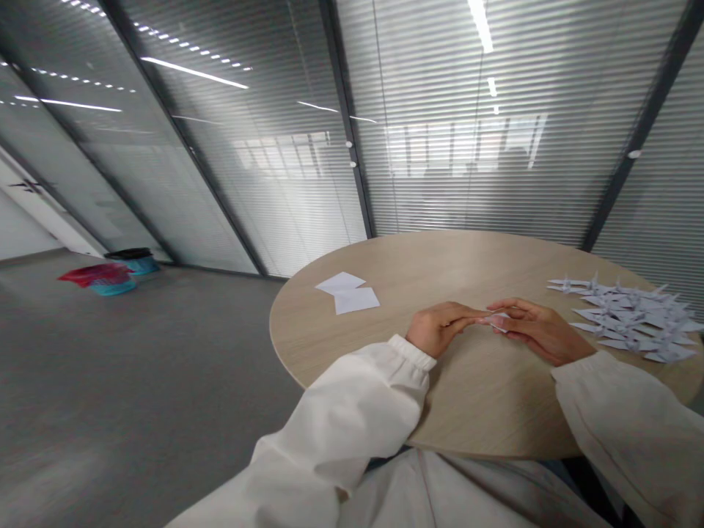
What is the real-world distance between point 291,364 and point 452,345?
245 mm

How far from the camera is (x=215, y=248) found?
239.8 cm

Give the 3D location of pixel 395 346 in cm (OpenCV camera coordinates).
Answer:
(5.2, 13.2, 27.6)

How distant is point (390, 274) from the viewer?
0.597m

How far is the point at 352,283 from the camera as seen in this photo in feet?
1.901

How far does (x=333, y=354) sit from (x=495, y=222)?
5.713ft

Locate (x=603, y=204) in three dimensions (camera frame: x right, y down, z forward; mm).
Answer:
(993, -322, 717)

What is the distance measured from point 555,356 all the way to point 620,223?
1.043 m

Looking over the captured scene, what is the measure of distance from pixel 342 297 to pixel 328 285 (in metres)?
0.072

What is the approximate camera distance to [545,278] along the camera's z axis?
0.446m

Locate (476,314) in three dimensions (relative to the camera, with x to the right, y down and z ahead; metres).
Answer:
(0.155, 0.086, 0.267)

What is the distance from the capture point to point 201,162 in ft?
5.867

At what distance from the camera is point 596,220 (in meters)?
0.756

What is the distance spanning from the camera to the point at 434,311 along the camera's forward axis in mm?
261

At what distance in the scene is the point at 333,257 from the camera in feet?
2.393

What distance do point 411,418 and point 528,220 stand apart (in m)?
2.031

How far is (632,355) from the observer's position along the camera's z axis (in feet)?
0.776
